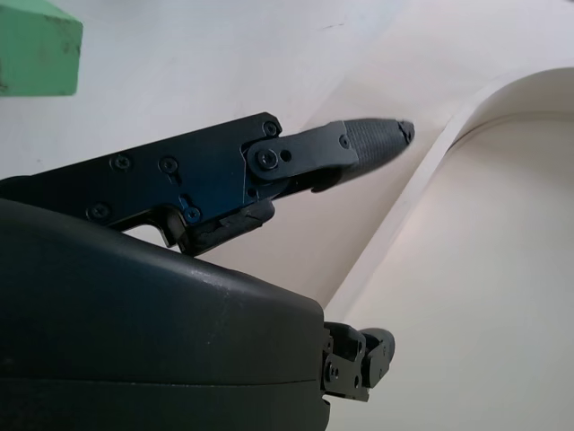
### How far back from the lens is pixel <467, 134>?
85.3 centimetres

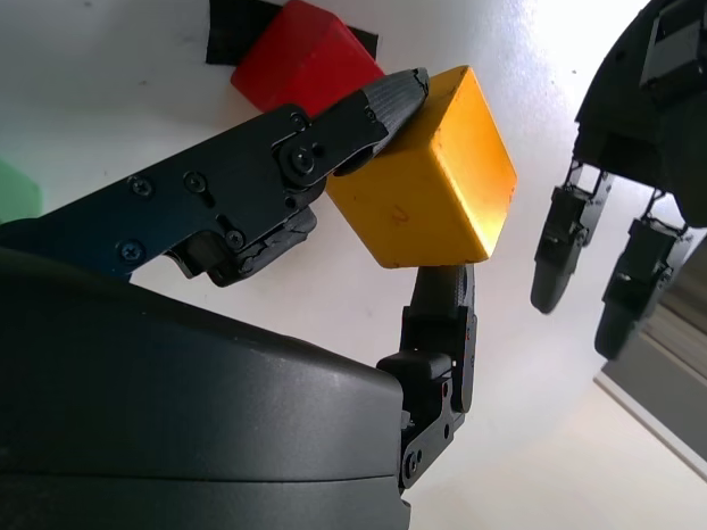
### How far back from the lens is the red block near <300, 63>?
17.7 centimetres

